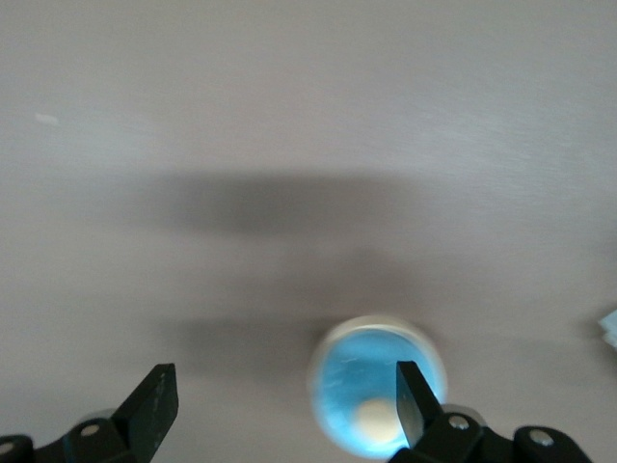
Question: From the viewpoint of this shot, is the surface at 515,426 under 10 centimeters away?
(A) Yes
(B) No
Answer: (B) No

Question: Is the distance from the camera to the surface at 202,106 smaller than the distance from the camera to the surface at 581,91?
(A) Yes
(B) No
Answer: (B) No

Question: Say the depth of the surface at 301,241.
(A) 54.6 centimeters
(B) 19.4 centimeters
(C) 38.7 centimeters
(D) 27.4 centimeters
Answer: (B) 19.4 centimeters

